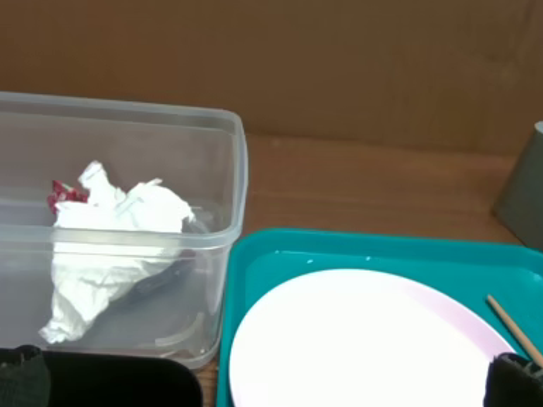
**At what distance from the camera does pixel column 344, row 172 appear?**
54.6 centimetres or so.

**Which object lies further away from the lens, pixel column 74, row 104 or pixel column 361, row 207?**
Pixel column 361, row 207 is the more distant one.

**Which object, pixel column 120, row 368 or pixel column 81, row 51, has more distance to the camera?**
Farther: pixel column 81, row 51

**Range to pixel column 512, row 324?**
Somewhere near 34.3 centimetres.

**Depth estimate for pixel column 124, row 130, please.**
About 37.5 centimetres from the camera.

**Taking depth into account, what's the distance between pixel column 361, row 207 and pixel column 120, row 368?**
Around 31.2 centimetres.

